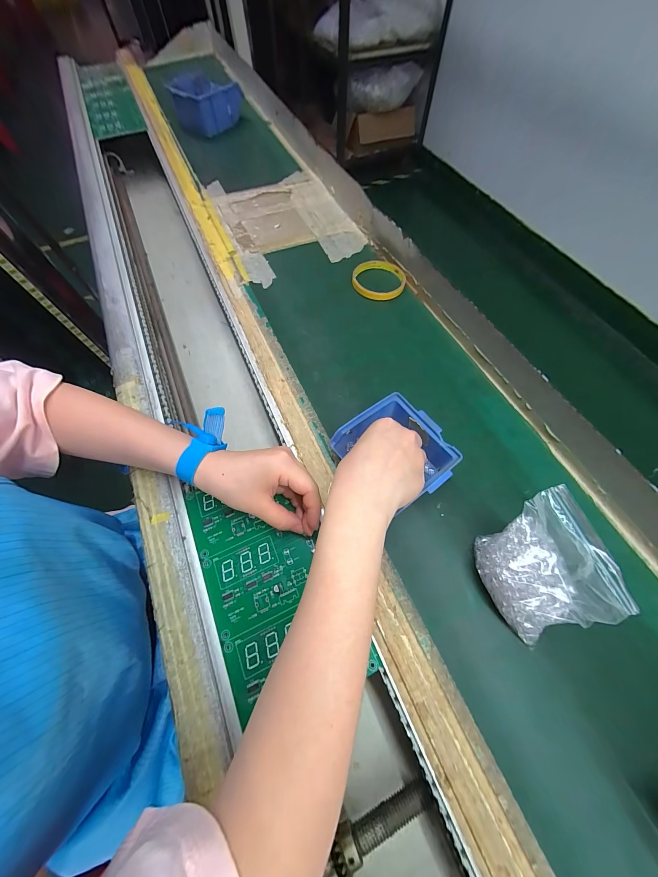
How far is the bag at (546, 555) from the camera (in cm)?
26.3
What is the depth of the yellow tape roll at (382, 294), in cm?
47.3
